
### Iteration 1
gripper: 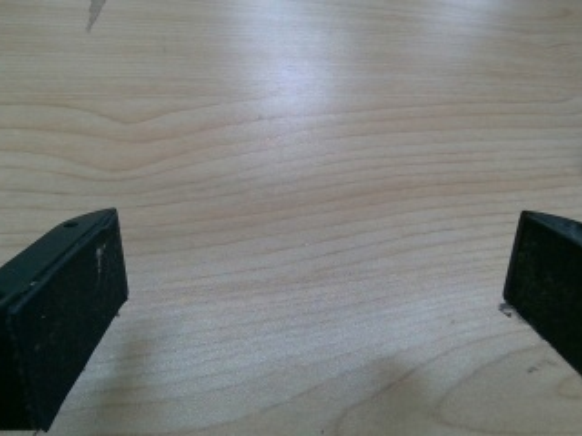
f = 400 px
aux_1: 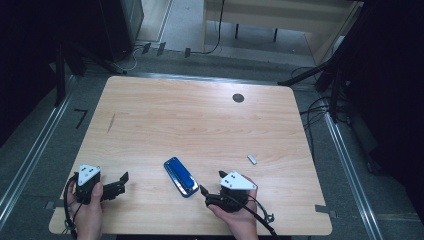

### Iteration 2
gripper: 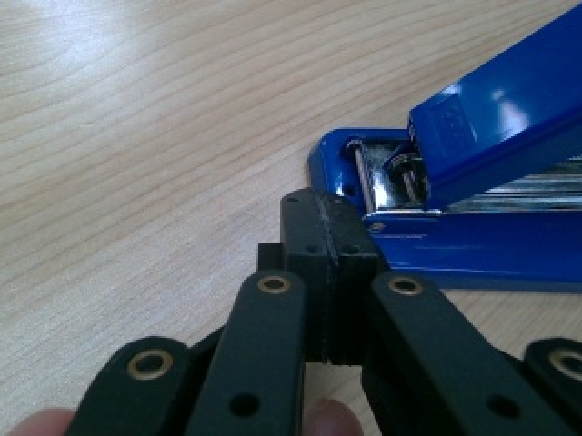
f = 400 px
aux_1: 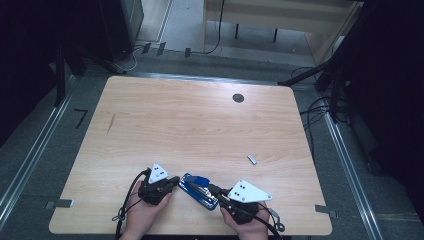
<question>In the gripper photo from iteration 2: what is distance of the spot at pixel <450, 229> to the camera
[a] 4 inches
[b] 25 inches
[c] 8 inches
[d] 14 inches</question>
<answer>a</answer>
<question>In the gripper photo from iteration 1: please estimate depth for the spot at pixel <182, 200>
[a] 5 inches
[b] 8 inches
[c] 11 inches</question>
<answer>a</answer>
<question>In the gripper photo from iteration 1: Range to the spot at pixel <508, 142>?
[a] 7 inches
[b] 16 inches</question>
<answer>a</answer>
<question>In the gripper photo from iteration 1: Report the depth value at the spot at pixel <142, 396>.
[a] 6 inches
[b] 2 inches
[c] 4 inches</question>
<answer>c</answer>
